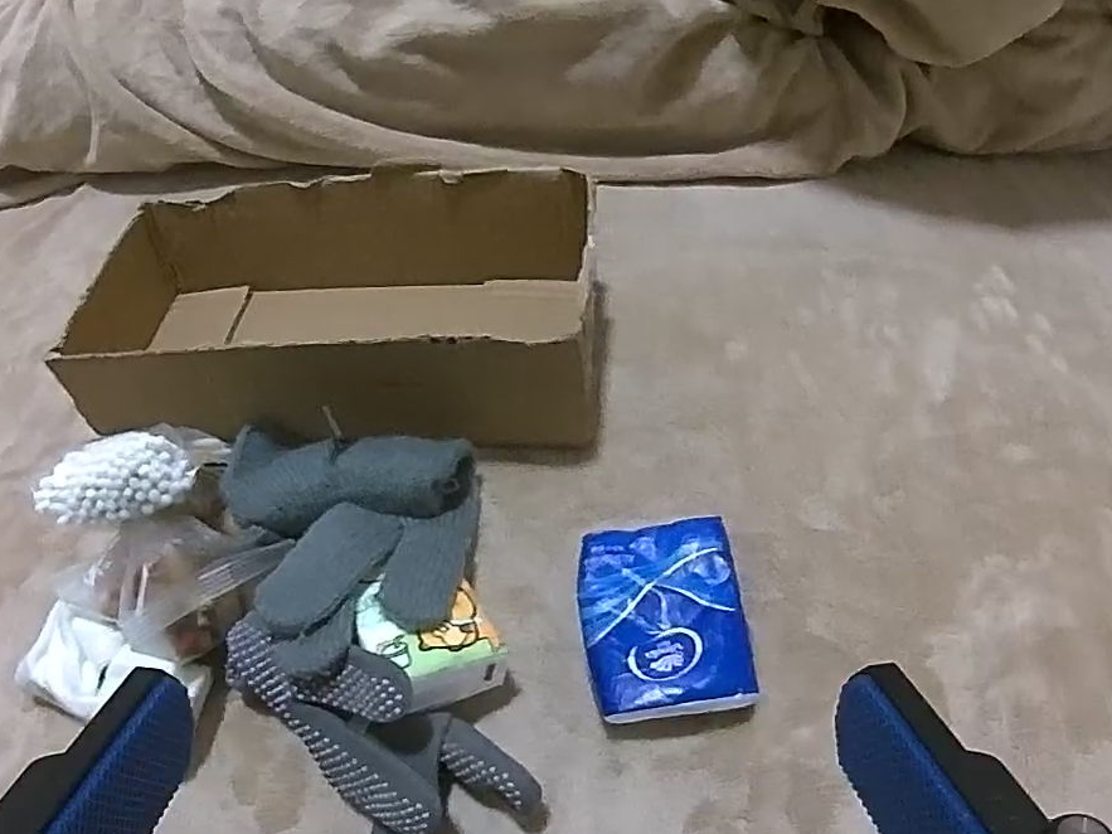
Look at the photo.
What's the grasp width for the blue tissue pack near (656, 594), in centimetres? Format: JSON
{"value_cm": 6}
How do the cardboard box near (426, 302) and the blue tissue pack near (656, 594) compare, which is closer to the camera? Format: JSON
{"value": "blue tissue pack"}
